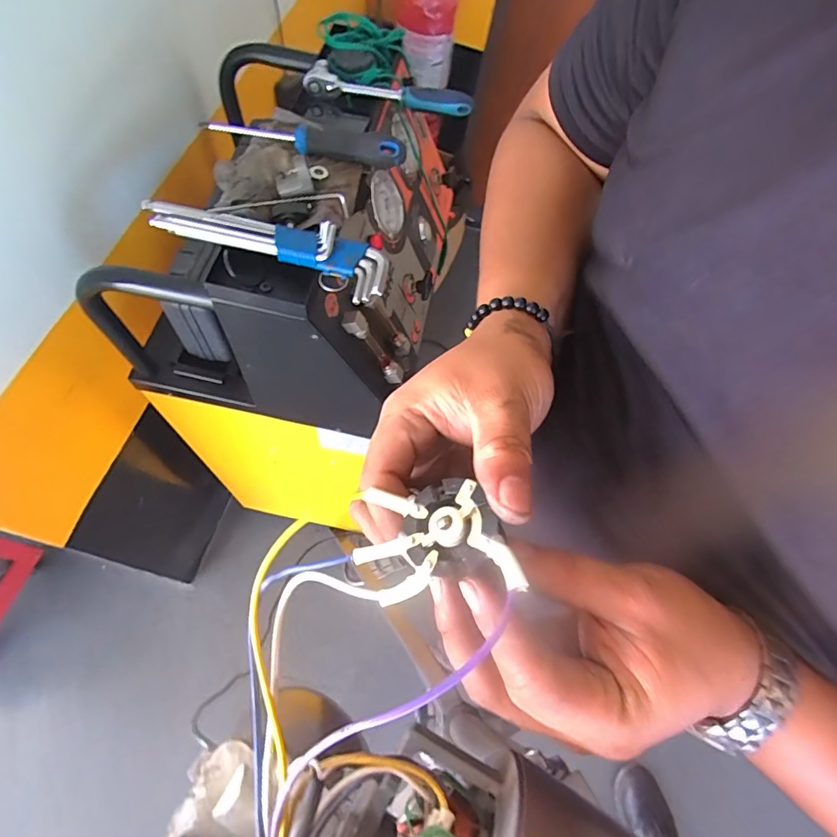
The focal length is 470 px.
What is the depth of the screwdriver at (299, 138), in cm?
48.8
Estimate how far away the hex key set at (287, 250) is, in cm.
43.1
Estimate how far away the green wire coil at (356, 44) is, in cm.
57.3
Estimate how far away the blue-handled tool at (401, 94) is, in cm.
54.5
